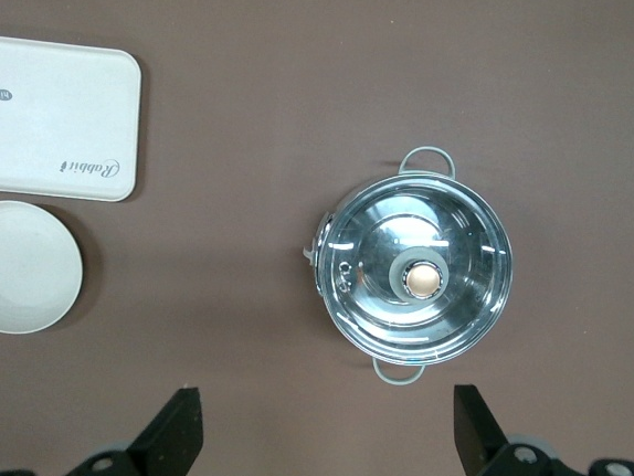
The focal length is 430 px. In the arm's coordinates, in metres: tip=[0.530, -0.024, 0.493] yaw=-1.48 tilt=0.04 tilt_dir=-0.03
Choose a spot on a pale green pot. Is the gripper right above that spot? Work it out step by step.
Pale green pot: at (414, 263)
Where the gripper would land: (343, 258)
Gap right in the picture: about 0.084 m
Gap up in the picture: about 0.003 m
Picture right, in the arm's axes = (cos(yaw), sin(yaw)) = (cos(-1.48), sin(-1.48)) = (0.091, -0.996)
Picture up, in the arm's axes = (-sin(yaw), cos(yaw)) = (0.996, 0.091)
Move = gap right * picture right + gap up * picture up = 0.084 * (0.091, -0.996) + 0.003 * (0.996, 0.091) = (0.011, -0.083) m
Goal = tip + move = (0.530, -0.024) + (0.011, -0.083) = (0.541, -0.107) m
Distance to move = sqrt(0.011^2 + (-0.083)^2) = 0.084 m
Lined up (within 0.02 m)? 0.084 >= 0.02, so no
